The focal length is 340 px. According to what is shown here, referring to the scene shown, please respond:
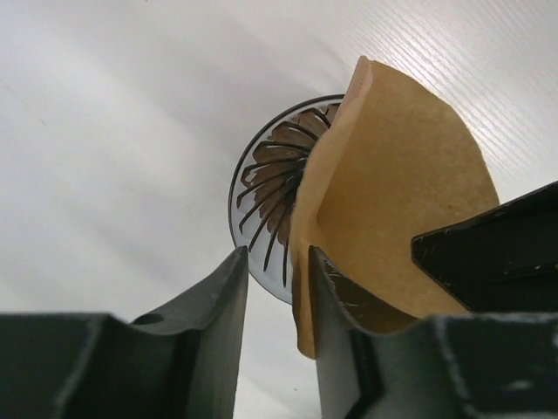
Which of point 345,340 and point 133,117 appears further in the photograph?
point 133,117

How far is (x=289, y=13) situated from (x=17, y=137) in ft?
0.91

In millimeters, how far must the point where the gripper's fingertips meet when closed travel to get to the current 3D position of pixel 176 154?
205

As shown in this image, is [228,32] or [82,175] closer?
[228,32]

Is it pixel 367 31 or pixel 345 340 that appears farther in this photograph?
pixel 367 31

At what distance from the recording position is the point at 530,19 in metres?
0.28

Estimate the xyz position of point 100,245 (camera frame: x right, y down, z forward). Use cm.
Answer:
(-18.2, 4.0, 34.2)

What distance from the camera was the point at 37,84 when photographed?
306 mm

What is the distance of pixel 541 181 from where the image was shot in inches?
12.43

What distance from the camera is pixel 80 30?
0.29m

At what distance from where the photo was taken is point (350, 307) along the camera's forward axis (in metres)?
0.08

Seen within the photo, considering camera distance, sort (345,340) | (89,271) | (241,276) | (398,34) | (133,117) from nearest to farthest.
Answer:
(345,340)
(241,276)
(398,34)
(133,117)
(89,271)

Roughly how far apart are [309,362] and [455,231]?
0.29m

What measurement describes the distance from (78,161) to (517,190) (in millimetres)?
423

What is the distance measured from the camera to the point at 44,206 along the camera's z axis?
33.3 centimetres

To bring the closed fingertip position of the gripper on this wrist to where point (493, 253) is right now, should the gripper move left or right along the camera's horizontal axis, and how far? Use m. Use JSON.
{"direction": "right", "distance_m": 0.077}

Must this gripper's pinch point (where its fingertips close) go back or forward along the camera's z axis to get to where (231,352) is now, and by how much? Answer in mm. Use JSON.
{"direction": "back", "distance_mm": 57}

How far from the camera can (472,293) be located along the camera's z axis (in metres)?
0.12

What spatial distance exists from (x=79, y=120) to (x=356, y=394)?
13.45 inches

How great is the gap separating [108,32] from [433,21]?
0.28 m

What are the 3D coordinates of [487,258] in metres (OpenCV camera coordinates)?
(0.073, 0.019, 0.117)

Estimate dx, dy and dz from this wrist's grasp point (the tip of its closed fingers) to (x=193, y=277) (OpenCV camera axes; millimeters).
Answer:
(-87, 55, 198)

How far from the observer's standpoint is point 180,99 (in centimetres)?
30.6

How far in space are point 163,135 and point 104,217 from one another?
10.4 cm

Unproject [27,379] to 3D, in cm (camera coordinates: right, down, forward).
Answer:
(-2.2, 1.5, 2.9)

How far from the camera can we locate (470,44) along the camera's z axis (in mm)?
289

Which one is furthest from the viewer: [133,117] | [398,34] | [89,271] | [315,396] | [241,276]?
[315,396]
